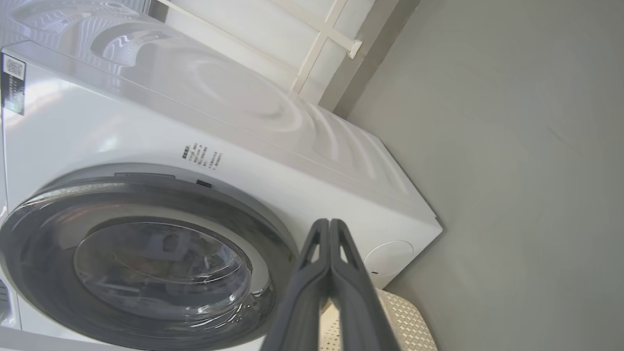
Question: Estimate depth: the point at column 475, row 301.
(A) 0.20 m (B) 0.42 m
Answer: B

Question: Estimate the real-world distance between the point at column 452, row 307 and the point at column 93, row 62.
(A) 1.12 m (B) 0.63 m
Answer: B

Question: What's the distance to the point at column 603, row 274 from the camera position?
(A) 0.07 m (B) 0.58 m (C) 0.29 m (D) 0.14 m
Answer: C

